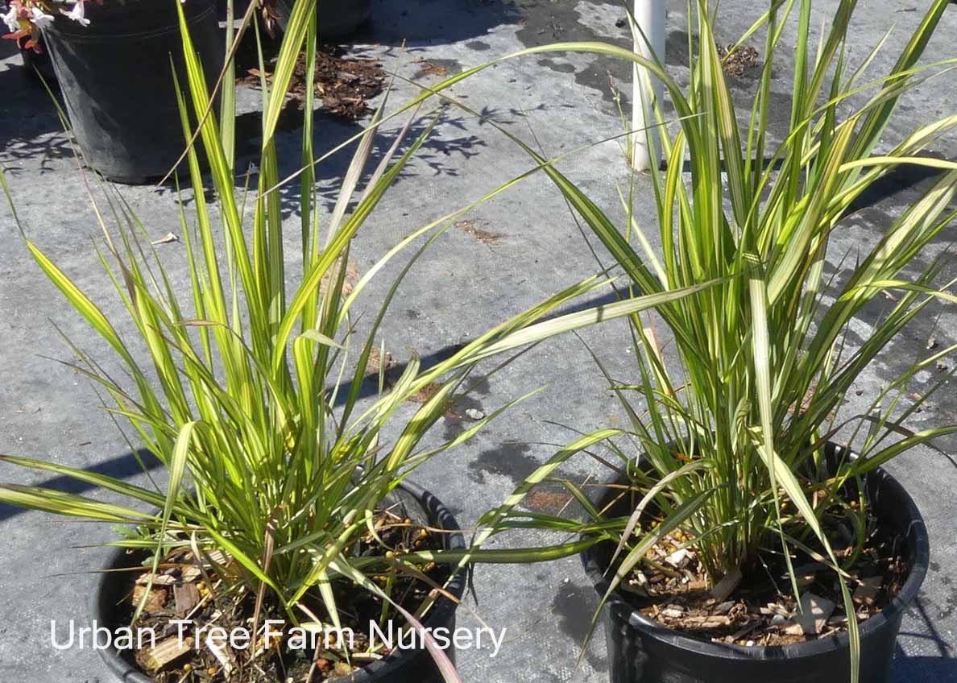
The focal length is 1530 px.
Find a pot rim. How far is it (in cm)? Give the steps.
Position in the image: (788, 648)
Endpoints: (635, 628), (928, 562)
Apparent size = √((928 - 635)² + (628 - 562)²) = 300 px
Physical size ≈ 24.0 cm
Depth = focal length × physical size / apparent size = 1530 × 24.0 / 300 = 122.4 cm
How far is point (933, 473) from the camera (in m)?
1.722
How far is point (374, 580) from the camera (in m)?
1.287
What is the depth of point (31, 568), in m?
1.587
